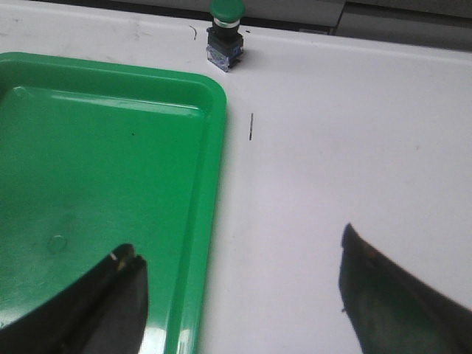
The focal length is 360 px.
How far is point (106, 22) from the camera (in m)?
0.47
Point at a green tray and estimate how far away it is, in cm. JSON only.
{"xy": [110, 147], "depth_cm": 37.1}
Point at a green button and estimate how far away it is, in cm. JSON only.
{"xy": [233, 12], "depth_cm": 38.7}
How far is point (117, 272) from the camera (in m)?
0.09
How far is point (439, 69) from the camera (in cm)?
47.6
